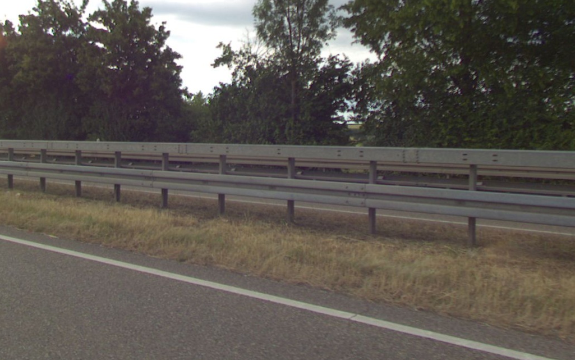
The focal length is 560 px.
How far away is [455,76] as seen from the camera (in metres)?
19.7

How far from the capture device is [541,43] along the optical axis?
734 inches

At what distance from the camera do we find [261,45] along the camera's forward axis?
24206 mm

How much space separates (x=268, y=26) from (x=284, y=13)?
36.7 inches

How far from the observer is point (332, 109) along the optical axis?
22.7 m

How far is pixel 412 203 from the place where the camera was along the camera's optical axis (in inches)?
300

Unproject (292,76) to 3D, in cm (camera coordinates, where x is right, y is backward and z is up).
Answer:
(17, -2228, 395)

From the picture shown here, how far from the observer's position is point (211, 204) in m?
10.7

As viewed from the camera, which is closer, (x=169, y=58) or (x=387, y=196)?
(x=387, y=196)

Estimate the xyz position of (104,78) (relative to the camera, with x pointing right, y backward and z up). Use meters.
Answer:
(-9.03, -26.45, 4.85)

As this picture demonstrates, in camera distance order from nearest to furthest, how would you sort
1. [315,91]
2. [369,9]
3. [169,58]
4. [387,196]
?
1. [387,196]
2. [369,9]
3. [315,91]
4. [169,58]

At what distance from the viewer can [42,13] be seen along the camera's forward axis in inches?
1249

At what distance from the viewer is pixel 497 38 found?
61.3ft

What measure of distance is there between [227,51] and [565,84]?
482 inches

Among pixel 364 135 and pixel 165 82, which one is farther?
pixel 165 82

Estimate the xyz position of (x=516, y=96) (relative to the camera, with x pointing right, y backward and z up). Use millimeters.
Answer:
(6870, -18647, 2559)

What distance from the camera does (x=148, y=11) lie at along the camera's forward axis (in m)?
28.3

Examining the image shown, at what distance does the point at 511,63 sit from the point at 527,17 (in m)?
1.66

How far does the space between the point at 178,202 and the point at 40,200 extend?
9.45 ft

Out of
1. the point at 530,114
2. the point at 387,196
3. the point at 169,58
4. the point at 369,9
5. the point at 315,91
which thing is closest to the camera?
the point at 387,196

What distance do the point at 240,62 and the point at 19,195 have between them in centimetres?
1392

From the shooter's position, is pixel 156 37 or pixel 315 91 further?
pixel 156 37

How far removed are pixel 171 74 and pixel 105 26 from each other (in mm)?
4898
